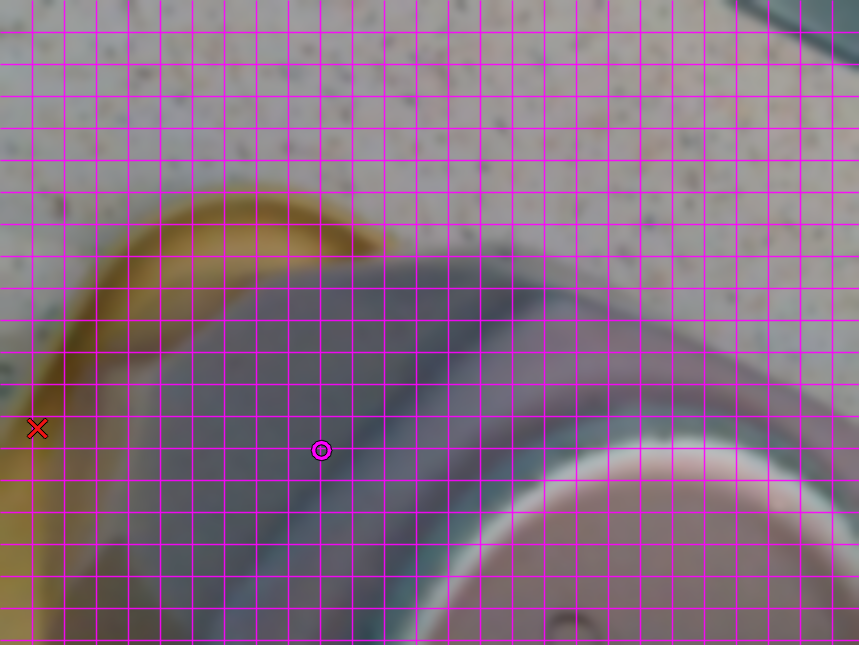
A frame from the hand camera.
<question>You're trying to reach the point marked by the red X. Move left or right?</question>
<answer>Looks like left.</answer>
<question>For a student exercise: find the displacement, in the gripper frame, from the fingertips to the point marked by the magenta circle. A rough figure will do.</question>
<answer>The fingertips need to go 0 centimetres to the left, 3 centimetres up and 2 centimetres back.</answer>
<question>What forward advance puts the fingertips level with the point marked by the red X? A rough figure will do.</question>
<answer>5 centimetres or so.</answer>
